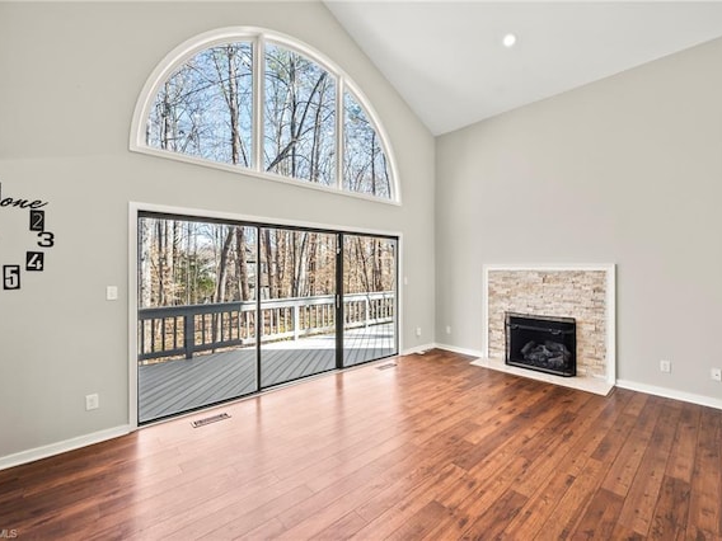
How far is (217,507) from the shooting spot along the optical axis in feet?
6.77

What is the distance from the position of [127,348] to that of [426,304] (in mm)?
4269

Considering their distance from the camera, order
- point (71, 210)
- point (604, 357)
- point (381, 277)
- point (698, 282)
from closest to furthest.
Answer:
point (71, 210)
point (698, 282)
point (604, 357)
point (381, 277)

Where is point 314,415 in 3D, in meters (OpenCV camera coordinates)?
(-0.45, 1.42, 3.31)

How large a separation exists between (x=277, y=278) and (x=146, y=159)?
1768mm

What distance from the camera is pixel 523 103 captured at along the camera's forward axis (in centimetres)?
483

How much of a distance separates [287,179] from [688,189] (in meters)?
4.46

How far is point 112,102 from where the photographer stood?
9.72 feet

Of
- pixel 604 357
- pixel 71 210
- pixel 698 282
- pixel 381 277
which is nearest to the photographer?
pixel 71 210

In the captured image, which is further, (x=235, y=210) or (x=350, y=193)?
(x=350, y=193)

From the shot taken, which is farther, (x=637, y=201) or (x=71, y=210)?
(x=637, y=201)

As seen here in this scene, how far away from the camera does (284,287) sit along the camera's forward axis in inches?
167

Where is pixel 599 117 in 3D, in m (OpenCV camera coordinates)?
(3.00, -1.93, 4.16)

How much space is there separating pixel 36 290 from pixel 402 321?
14.0 feet

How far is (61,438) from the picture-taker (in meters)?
2.75

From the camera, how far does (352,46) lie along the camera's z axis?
493cm

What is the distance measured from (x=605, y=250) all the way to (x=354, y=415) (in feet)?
11.8

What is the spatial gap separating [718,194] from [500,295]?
259 centimetres

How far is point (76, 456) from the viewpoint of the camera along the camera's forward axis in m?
2.67

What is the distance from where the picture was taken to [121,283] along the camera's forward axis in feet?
9.95

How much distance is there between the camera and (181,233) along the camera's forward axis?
11.2 feet

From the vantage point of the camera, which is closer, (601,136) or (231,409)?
(231,409)

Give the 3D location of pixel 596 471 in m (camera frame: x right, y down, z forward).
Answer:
(1.67, 1.42, 2.34)
